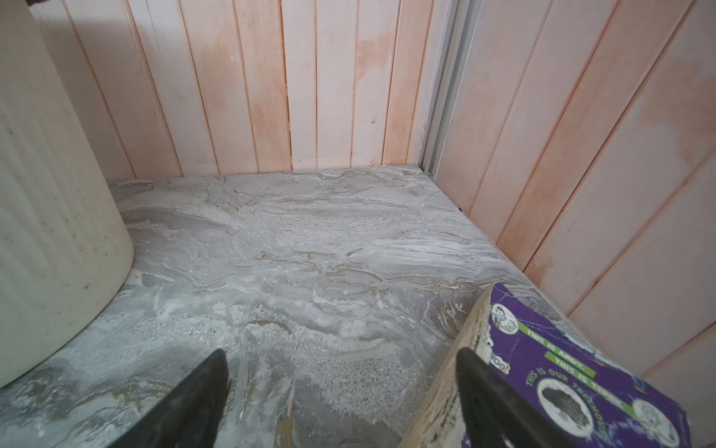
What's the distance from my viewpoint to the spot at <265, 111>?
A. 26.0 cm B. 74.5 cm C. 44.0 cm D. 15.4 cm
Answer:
C
